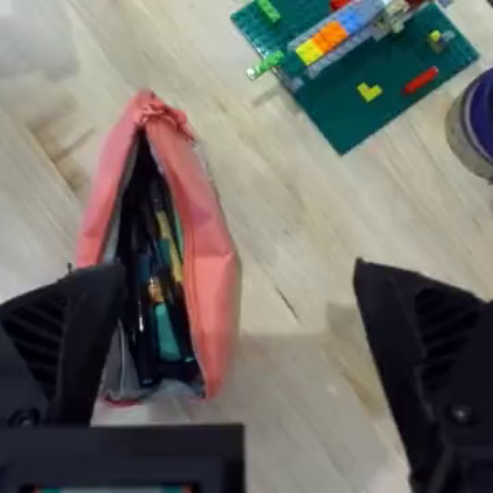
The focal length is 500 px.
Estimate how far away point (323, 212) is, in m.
0.42
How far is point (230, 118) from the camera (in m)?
0.43
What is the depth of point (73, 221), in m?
0.41
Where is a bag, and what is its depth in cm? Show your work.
Position in the image: (155, 226)
Endpoints: (129, 103), (181, 391)
Span in pixels = √((181 - 129)² + (391 - 103)²) = 293 px
True span ≈ 20.0 cm
Depth = focal length × true span / span in pixels = 500 × 20.0 / 293 = 34.1 cm
